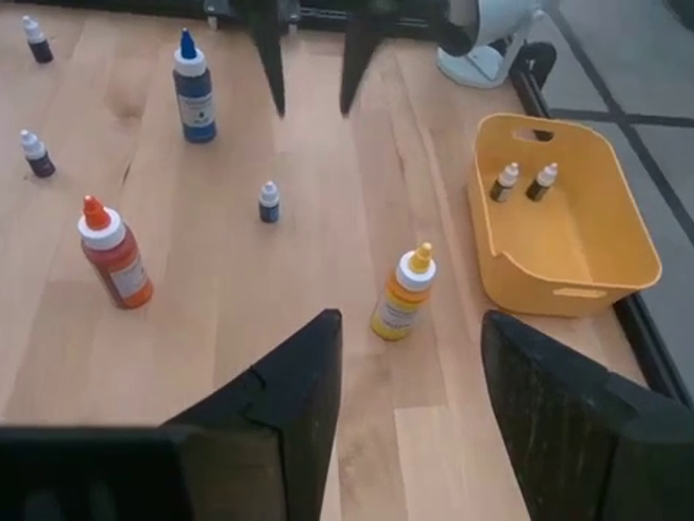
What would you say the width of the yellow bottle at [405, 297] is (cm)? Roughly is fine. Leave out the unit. 3
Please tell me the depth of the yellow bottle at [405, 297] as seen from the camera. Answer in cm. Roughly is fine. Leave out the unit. 35
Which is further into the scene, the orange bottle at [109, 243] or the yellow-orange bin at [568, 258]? yellow-orange bin
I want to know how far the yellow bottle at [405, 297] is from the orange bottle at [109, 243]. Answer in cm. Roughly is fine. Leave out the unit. 21
